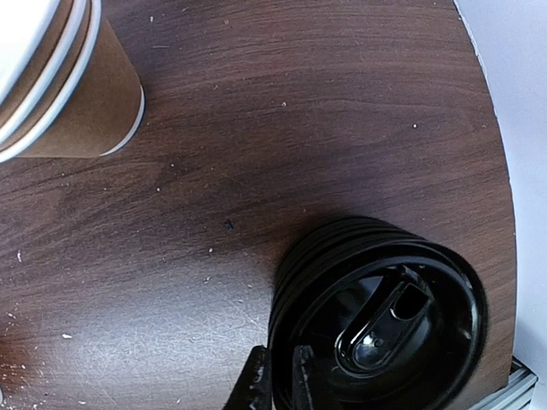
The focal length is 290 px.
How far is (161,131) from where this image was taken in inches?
6.39

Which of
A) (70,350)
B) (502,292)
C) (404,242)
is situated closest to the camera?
(404,242)

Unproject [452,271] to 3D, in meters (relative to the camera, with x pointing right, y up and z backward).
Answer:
(0.065, -0.026, -0.093)

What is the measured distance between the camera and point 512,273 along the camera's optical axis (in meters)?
0.191

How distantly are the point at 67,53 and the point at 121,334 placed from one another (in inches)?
6.75

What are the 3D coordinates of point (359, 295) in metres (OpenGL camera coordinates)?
(0.033, -0.038, -0.112)

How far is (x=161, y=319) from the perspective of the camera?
165 mm

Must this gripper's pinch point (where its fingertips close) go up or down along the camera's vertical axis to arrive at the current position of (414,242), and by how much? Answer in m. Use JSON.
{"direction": "up", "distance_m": 0.040}

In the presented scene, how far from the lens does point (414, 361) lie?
0.345 feet

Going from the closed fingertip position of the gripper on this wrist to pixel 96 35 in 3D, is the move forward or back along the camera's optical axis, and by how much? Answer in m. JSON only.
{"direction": "back", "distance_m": 0.020}

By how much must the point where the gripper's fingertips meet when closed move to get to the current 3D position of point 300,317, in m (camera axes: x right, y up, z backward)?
(0.006, 0.017, 0.001)

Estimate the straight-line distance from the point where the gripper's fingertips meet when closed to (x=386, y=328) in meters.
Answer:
0.048

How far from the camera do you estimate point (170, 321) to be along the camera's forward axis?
16.5 centimetres

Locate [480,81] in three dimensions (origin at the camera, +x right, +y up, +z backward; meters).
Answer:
(0.167, 0.100, -0.183)

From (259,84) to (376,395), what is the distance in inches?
6.99

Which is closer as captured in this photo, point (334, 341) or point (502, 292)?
point (334, 341)

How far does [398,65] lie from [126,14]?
0.197 m

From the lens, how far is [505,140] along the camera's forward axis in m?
0.186

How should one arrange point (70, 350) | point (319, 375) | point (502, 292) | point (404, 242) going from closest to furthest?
point (319, 375), point (404, 242), point (70, 350), point (502, 292)

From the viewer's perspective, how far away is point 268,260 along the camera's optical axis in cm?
17.0

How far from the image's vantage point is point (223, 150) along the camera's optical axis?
0.545 feet

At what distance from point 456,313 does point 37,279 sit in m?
0.254

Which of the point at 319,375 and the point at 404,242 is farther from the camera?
the point at 404,242

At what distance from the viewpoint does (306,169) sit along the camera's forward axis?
17.1 centimetres

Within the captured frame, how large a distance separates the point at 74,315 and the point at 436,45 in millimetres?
333

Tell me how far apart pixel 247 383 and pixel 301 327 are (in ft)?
0.095

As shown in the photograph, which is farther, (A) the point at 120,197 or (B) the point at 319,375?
(A) the point at 120,197
